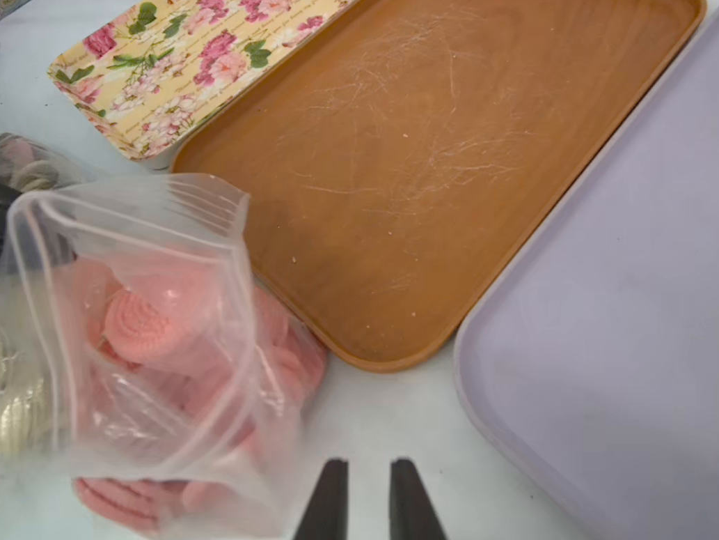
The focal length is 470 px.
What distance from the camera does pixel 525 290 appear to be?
0.706 feet

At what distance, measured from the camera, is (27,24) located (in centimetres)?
51.9

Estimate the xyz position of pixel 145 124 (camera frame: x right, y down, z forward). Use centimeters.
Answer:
(-16.7, -10.7, 35.9)

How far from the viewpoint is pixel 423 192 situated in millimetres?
259

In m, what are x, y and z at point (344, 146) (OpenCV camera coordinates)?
(-0.010, -0.074, 0.292)

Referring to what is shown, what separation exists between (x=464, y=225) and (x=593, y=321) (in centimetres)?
7.4

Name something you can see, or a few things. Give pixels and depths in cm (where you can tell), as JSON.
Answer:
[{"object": "floral tray", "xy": [220, 30], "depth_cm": 40.3}, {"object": "pink cookies", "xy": [149, 315]}, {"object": "brown tray", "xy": [437, 137], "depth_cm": 27.7}]

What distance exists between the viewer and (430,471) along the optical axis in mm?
192

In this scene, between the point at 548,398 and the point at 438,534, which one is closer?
the point at 438,534

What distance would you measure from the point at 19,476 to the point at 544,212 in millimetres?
276

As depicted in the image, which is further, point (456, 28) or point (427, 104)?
point (456, 28)

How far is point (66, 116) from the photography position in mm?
397

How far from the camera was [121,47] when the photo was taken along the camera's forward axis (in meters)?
0.430

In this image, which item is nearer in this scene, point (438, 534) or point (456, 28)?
point (438, 534)

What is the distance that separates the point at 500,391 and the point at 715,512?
0.076 m

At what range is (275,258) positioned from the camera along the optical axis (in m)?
0.262

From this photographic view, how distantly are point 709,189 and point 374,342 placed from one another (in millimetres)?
173

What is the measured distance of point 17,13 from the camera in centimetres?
54.2
